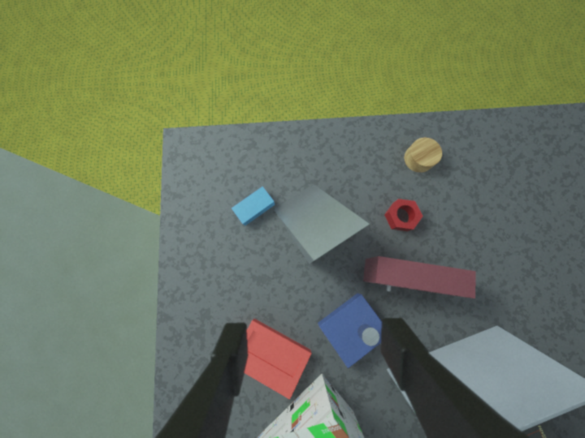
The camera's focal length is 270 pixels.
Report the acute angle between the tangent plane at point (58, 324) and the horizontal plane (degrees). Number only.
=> 90
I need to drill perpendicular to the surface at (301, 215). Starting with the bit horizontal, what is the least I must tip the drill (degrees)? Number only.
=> 42
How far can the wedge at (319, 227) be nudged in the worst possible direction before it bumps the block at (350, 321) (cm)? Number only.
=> 7
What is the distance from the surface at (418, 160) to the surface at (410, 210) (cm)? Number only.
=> 7
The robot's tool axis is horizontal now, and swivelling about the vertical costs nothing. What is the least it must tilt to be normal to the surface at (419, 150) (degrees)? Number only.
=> 90
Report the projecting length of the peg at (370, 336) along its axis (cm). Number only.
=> 2
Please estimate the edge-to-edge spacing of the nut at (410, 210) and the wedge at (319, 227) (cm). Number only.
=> 6
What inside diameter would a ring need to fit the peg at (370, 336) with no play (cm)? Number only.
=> 2
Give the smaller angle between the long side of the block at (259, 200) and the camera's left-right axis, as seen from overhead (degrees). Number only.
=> 37
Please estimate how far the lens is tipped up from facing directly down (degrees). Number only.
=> 11
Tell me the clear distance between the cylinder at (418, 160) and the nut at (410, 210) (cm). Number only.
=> 5
